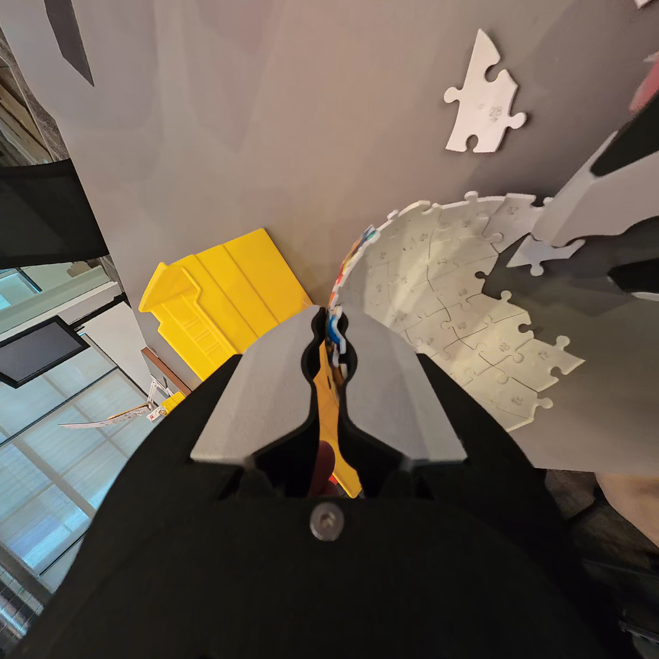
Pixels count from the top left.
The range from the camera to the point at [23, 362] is 120 cm.
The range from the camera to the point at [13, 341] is 113 cm.
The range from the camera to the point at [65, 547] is 339 cm.
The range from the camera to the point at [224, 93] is 20 cm.
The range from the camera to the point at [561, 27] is 10 cm.
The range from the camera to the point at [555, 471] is 117 cm.
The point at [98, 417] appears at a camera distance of 399 cm.
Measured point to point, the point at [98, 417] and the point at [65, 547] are 154 cm apart.
